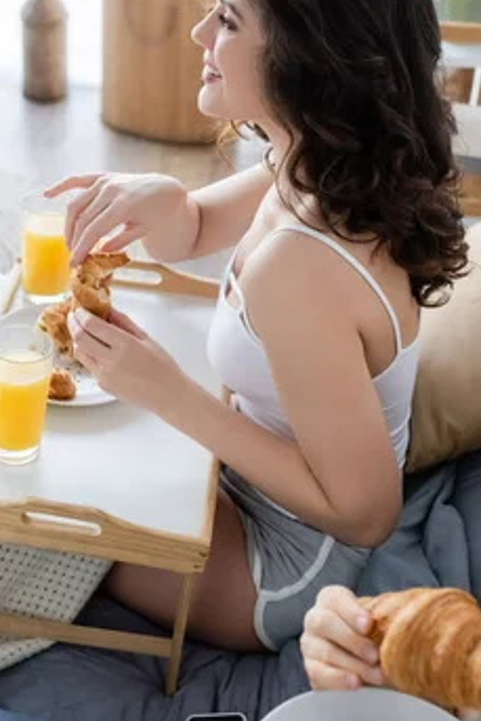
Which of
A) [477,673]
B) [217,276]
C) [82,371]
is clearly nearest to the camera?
[477,673]

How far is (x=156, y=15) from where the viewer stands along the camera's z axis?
314 centimetres

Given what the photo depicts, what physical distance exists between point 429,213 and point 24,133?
2.21 meters

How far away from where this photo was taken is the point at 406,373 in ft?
4.58

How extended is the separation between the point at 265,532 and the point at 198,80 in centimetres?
199

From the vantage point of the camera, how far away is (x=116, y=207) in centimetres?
159

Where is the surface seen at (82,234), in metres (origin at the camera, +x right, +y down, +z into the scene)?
(-0.19, -0.15, 1.51)

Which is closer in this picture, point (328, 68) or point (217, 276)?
point (328, 68)

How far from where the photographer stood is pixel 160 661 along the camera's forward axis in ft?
4.74

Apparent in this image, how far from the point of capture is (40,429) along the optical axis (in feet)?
4.46

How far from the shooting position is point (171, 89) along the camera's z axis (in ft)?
10.6

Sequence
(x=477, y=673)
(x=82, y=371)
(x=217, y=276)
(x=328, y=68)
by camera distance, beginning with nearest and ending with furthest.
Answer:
(x=477, y=673)
(x=328, y=68)
(x=82, y=371)
(x=217, y=276)

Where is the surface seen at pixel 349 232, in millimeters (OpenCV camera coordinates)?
(114, -134, 1315)

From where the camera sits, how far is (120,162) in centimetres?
320

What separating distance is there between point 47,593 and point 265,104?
587 mm

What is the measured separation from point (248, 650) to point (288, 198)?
515 mm

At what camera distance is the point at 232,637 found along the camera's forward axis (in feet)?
4.74

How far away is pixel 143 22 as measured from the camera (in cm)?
316

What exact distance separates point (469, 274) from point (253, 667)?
0.52m

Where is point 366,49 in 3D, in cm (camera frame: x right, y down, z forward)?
(13, -31, 127)

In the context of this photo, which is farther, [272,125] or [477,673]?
[272,125]

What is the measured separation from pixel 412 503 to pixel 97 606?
0.39 m
